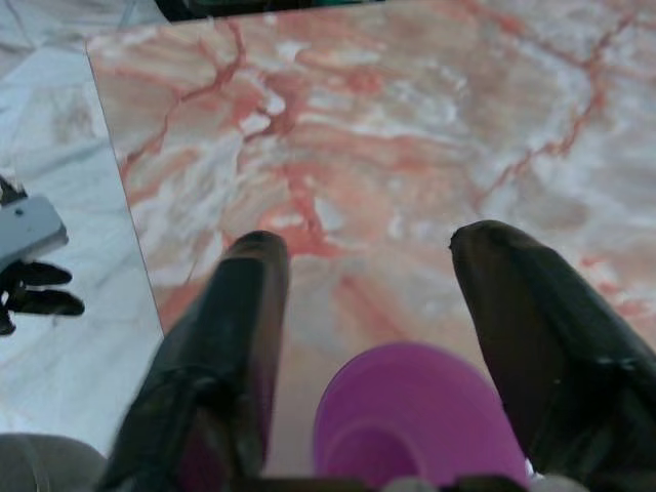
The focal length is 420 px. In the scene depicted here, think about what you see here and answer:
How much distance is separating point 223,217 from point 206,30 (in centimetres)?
27.4

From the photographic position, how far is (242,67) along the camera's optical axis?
16.51 inches

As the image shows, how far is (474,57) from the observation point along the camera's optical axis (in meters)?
0.492

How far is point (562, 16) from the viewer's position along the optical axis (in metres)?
0.604

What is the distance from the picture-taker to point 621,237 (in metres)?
0.337

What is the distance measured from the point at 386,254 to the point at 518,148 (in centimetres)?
19.6

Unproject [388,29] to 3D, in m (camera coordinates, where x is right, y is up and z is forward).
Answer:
(0.074, 0.261, 0.511)

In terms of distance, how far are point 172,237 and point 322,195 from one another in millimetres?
116

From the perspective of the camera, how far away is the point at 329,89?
414 millimetres

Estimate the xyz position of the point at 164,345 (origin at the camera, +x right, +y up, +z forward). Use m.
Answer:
(-0.028, -0.018, 0.070)

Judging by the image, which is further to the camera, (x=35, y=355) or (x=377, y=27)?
(x=35, y=355)

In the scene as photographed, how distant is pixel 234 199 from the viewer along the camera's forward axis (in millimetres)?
311

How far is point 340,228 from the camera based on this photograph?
30.7 cm

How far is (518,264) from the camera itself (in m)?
0.074

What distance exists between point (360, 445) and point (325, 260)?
0.119 metres

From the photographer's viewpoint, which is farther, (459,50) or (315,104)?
(459,50)

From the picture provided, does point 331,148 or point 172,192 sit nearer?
point 172,192

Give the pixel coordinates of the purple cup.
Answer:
[416, 419]
